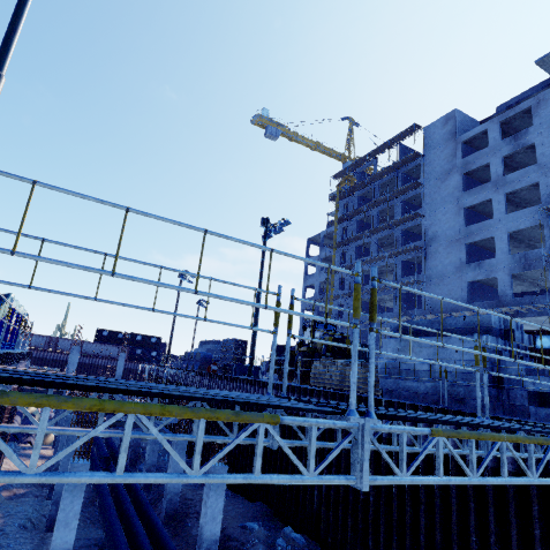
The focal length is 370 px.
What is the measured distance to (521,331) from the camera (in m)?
13.2

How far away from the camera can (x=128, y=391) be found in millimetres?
2475

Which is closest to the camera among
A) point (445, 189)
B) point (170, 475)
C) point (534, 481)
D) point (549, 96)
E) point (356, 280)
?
point (170, 475)

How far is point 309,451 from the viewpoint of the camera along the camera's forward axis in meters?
3.05

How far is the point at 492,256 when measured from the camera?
42408 millimetres

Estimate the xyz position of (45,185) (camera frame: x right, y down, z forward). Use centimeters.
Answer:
(-156, -61, 235)

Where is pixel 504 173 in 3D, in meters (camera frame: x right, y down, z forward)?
(22.02, -9.88, 38.09)

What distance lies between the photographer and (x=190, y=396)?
269cm

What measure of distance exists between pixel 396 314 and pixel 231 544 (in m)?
34.8

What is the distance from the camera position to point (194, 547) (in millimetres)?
14992

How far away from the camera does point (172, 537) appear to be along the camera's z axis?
16.1 m

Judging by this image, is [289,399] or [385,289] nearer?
[289,399]

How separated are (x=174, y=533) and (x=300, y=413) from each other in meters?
7.76

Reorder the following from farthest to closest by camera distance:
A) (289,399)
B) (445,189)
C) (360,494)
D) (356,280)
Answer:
(445,189) → (360,494) → (289,399) → (356,280)

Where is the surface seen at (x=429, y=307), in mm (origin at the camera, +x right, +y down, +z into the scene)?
(16322, 3450, 41508)

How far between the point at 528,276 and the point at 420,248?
10.3m

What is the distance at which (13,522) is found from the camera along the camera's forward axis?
588 inches

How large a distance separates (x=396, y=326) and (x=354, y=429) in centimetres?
1286

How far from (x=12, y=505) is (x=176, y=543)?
8481 mm

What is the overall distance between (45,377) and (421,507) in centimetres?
1233

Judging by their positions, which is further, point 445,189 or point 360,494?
point 445,189

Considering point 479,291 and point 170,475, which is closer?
point 170,475

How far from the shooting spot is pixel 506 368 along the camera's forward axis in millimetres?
10849
